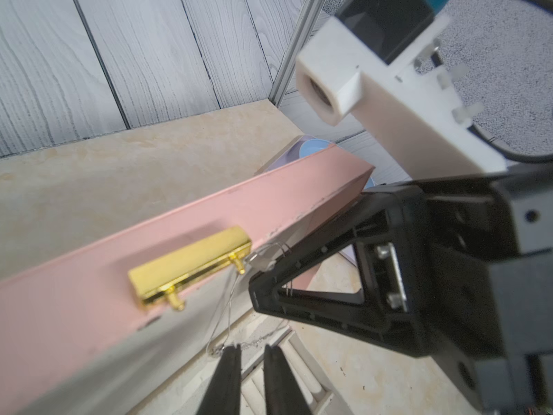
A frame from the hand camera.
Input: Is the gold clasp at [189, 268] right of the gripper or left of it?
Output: left
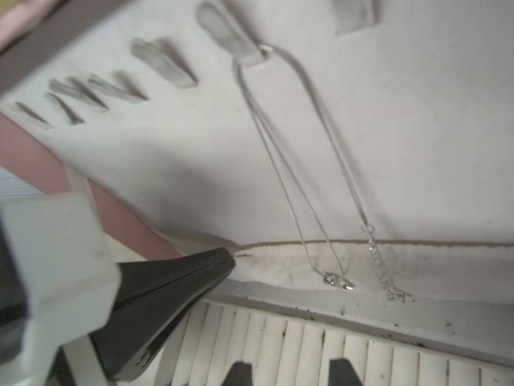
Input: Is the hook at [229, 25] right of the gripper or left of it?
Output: left
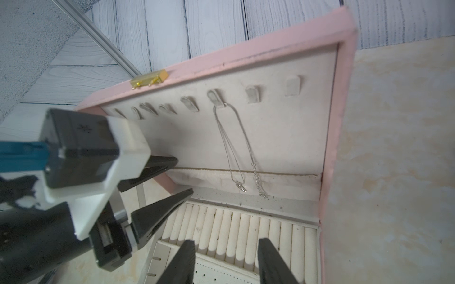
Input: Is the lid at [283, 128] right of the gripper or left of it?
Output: right
